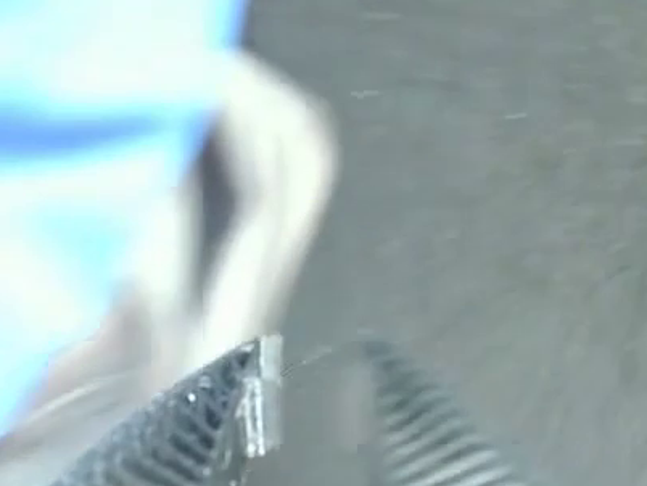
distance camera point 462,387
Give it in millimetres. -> 216mm
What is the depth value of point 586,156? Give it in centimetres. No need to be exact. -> 21cm
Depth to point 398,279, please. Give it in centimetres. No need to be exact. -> 22cm
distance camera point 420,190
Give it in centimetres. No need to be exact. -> 21cm
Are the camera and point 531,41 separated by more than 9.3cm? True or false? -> true
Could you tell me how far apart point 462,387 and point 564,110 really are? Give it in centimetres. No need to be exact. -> 9cm
